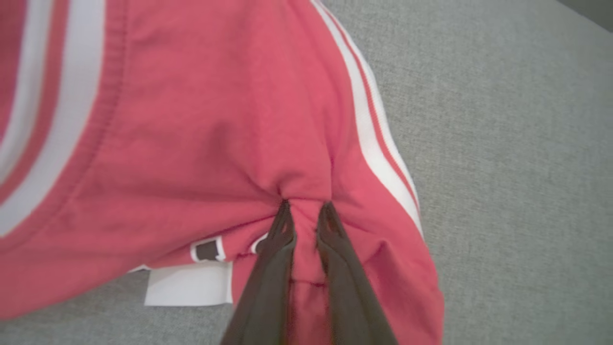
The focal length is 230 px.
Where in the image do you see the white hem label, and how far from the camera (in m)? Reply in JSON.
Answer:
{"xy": [187, 287], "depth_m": 0.098}

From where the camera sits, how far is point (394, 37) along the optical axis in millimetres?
122

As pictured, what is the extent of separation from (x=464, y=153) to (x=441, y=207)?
3.3 cm

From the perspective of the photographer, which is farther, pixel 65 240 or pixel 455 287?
pixel 455 287

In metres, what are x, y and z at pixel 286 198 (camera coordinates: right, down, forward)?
(-0.008, 0.006, 0.094)

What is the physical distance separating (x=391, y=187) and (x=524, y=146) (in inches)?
3.76

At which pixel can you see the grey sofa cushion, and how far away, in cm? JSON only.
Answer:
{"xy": [503, 191], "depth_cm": 12.3}

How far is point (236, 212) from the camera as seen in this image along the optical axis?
9.7 cm

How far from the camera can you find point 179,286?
0.10 m

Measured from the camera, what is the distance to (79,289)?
9.1cm

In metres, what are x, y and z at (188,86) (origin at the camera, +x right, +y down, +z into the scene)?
(-0.050, -0.041, 0.099)

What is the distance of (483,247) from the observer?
11.8 cm

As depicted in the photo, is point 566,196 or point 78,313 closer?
point 78,313

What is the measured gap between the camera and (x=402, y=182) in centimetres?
10.1

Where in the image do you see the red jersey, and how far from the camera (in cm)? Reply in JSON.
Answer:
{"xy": [192, 120], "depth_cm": 9.7}

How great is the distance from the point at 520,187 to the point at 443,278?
69 millimetres

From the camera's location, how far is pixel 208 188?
97 mm

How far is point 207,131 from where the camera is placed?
97 millimetres

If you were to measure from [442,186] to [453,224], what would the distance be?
0.065 feet
